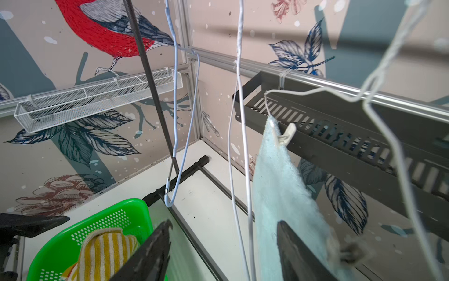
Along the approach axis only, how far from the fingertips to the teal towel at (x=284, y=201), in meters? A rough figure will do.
0.11 meters
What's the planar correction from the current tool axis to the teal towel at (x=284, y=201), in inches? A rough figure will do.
Right by 4 inches / down by 4 inches
